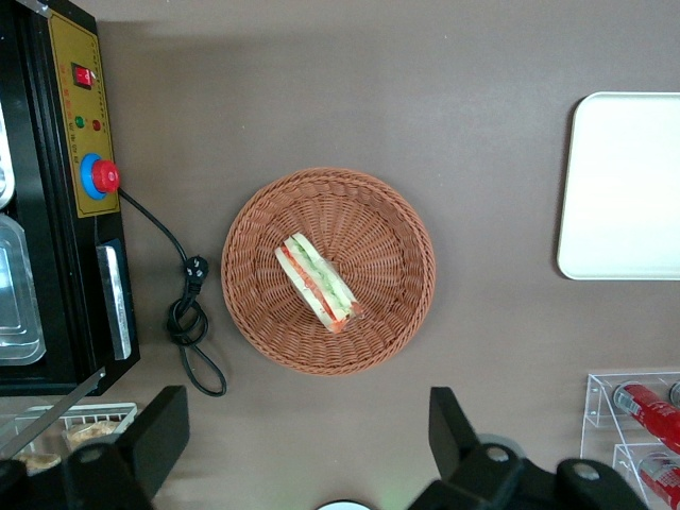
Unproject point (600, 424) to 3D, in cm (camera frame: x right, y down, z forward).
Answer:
(42.3, 26.9, 67.1)

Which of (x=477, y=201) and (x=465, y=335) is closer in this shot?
(x=477, y=201)

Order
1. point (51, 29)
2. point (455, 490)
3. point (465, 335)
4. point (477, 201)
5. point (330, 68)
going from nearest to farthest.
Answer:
1. point (455, 490)
2. point (51, 29)
3. point (330, 68)
4. point (477, 201)
5. point (465, 335)

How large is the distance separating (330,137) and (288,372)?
1.192 ft

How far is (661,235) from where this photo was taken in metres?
0.608

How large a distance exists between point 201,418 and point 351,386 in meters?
0.249

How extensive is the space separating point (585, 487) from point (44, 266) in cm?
55.9

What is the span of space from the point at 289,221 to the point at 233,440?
1.232ft

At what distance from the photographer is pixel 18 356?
52.5cm

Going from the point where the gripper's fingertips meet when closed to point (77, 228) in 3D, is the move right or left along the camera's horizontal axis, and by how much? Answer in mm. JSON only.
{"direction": "left", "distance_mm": 303}

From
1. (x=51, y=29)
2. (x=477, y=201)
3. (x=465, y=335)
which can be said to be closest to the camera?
(x=51, y=29)

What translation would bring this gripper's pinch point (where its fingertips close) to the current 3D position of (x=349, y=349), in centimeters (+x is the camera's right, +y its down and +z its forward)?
(2.1, 7.8, 44.6)

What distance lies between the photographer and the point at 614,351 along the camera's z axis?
2.120 ft

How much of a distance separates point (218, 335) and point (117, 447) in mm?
545

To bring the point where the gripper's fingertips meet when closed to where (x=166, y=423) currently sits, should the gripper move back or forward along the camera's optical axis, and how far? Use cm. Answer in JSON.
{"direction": "back", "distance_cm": 3.4}

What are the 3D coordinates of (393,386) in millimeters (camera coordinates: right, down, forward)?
(81, 200, 656)

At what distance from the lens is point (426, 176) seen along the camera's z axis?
0.591m

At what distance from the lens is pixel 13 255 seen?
503 millimetres

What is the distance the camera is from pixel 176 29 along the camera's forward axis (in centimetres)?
55.1

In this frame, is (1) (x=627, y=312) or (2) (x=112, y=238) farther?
(1) (x=627, y=312)

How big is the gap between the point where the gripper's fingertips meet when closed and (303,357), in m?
0.446

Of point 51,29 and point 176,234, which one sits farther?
point 176,234

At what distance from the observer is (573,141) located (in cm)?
58.0

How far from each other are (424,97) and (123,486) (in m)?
0.577

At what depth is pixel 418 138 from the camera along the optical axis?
1.906 feet

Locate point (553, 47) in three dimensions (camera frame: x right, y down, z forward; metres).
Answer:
(0.286, -0.291, 0.558)

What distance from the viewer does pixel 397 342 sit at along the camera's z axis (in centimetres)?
58.5
